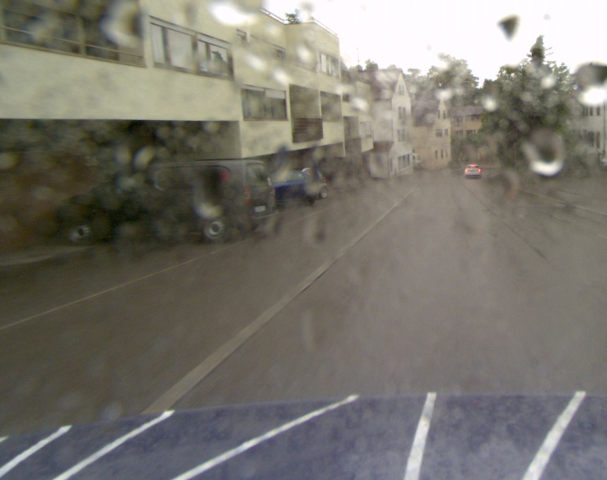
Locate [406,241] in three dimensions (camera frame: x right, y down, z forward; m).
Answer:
(2.34, 0.07, 9.80)

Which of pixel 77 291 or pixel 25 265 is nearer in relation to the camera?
pixel 77 291

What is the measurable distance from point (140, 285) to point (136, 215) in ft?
11.6

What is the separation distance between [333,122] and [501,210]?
43.5 feet

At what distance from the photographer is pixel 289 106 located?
20.1 metres

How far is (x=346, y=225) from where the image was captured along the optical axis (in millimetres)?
12905

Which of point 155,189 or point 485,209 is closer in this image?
point 155,189

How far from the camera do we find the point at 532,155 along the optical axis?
29379 mm

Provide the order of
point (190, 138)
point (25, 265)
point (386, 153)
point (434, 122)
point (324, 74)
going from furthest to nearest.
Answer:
1. point (434, 122)
2. point (386, 153)
3. point (324, 74)
4. point (190, 138)
5. point (25, 265)

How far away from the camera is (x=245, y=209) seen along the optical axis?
33.7 feet

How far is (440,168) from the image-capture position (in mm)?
62331

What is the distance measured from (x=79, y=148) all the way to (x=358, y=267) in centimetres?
870

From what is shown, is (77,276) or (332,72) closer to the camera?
(77,276)

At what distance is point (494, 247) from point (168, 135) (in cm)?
1249

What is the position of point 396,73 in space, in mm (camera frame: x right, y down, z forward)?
(9970, -17936, 45161)

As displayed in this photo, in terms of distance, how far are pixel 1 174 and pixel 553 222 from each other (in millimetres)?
13142

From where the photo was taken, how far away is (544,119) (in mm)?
35988

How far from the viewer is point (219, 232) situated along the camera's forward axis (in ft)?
34.5

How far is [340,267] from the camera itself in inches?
312

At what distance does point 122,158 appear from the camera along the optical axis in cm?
1525

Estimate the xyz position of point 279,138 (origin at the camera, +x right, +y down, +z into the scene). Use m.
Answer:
(-0.86, -4.27, 19.11)

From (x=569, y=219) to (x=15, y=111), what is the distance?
518 inches

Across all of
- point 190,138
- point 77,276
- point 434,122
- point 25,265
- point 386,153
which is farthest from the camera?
point 434,122
